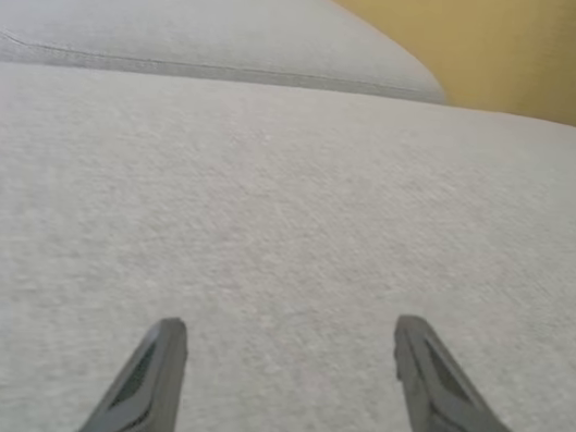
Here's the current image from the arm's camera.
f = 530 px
[INFO] pixel (7, 5) z distance from camera: 52 cm
[INFO] which farther pixel (276, 157) or pixel (108, 248): pixel (276, 157)
[INFO] depth at pixel (135, 241): 18 cm
[INFO] farther target (pixel (546, 210), pixel (367, 49)): pixel (367, 49)
[INFO] distance from camera to pixel (234, 155): 27 cm
[INFO] pixel (367, 49) → pixel (135, 241) length: 57 cm
